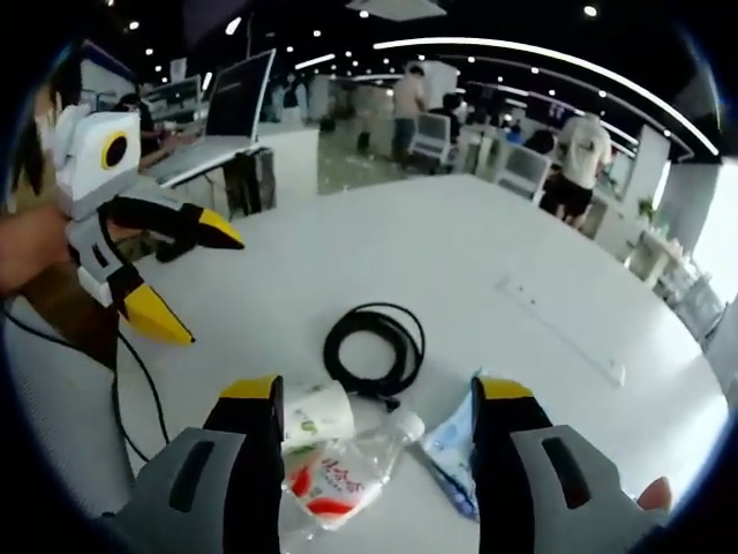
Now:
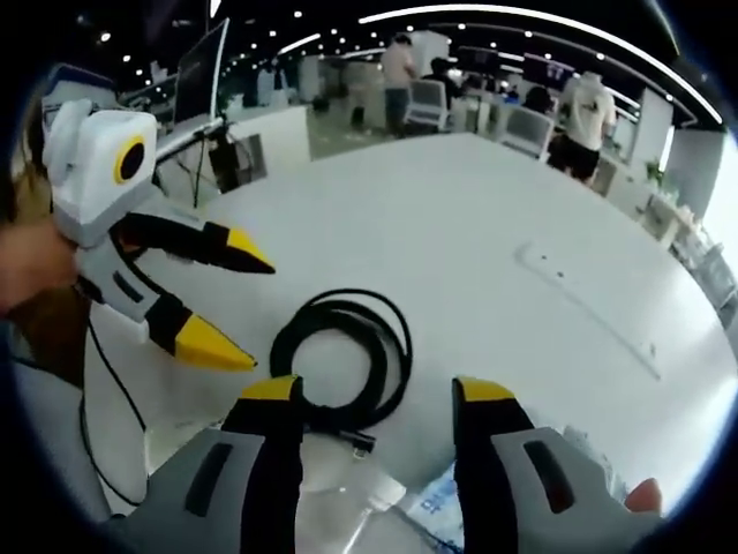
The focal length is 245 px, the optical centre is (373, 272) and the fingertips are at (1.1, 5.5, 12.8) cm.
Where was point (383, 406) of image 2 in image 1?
[405, 380]
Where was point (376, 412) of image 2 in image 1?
[400, 384]
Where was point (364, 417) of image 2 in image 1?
[394, 386]
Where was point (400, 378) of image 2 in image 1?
[415, 364]
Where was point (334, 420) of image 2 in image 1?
[373, 388]
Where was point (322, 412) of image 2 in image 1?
[363, 382]
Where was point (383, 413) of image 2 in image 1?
[404, 385]
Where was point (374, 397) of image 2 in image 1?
[399, 374]
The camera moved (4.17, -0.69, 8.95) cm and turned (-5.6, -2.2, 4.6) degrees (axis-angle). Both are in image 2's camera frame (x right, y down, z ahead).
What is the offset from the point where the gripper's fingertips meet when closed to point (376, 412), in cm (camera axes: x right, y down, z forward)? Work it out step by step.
In image 1: (400, 384)
Lens distortion: too large to triangulate
Depth by eye: about 14.0 cm
Right of the camera: about 0.2 cm
Down from the camera: about 9.1 cm
From the fingertips = (right, down, depth) - fingertips = (0.2, 9.1, 14.0) - (1.1, 5.5, 12.8) = (-0.9, 3.6, 1.2) cm
Would closing now pinch that exact spot? no
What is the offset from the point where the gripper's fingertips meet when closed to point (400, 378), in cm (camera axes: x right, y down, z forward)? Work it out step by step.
In image 1: (415, 364)
Lens distortion: small
With the camera's turn undone = (415, 364) rotated by (5.6, 2.2, -4.6) degrees = (429, 334)
Shift in y = 334 - 378 = -44 px
Pixels from centre = 334 - 272 = 62 px
Depth = (focal length * move down - pixels from centre * move ahead) / shift = (245 * (-0.69) - 62 * 8.95) / (-44) = (-169.05 - 554.9) / (-44) = -723.95 / (-44) = 16.5 cm
Right of the camera: about 1.9 cm
Down from the camera: about 7.7 cm
From the fingertips = (right, down, depth) - fingertips = (1.9, 7.7, 16.5) - (1.1, 5.5, 12.8) = (0.8, 2.2, 3.7) cm
Would closing now pinch that exact spot? no
